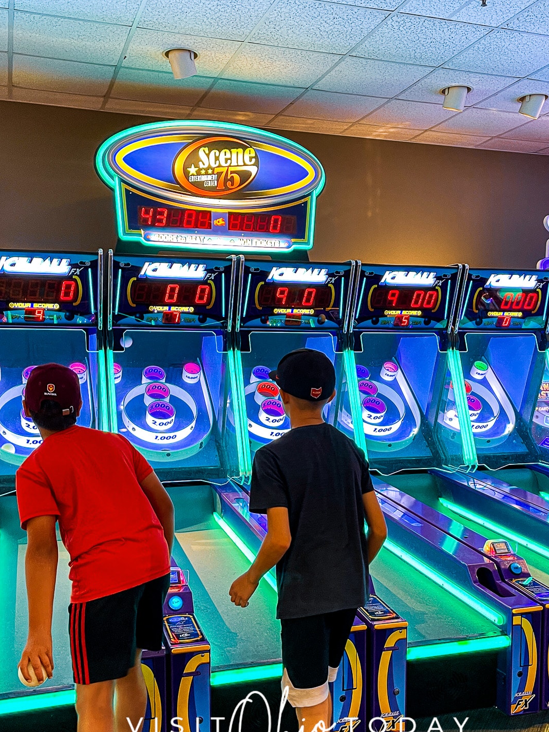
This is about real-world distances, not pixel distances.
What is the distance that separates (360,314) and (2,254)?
2.08 meters

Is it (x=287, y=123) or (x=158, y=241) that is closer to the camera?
(x=158, y=241)

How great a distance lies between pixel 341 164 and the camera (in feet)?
20.8

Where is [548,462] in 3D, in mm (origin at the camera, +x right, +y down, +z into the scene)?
(1788, 631, 4722)

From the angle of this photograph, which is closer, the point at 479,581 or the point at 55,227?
the point at 479,581

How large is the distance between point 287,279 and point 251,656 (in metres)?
2.31

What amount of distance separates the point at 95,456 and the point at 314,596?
2.35 feet

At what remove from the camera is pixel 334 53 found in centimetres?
459

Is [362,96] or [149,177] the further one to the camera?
[362,96]

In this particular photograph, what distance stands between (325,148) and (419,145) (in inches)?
35.1

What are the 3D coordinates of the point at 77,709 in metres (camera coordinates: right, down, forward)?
(-0.54, 0.95, 1.97)

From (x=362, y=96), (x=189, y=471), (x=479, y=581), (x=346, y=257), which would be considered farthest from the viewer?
(x=346, y=257)

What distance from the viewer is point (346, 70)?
16.0ft

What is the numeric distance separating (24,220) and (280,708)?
415 cm

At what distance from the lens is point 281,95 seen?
541 cm

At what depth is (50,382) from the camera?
201 centimetres

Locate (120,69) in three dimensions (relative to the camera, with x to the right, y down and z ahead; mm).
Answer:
(-969, -1864, 4853)

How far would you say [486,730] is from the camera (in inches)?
106

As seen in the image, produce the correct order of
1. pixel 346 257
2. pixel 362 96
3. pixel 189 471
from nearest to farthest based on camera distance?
pixel 189 471, pixel 362 96, pixel 346 257

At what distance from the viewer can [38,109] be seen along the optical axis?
5499 millimetres

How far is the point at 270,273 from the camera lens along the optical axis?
171 inches

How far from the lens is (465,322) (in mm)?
4793

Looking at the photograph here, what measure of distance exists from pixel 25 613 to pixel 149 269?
1937mm
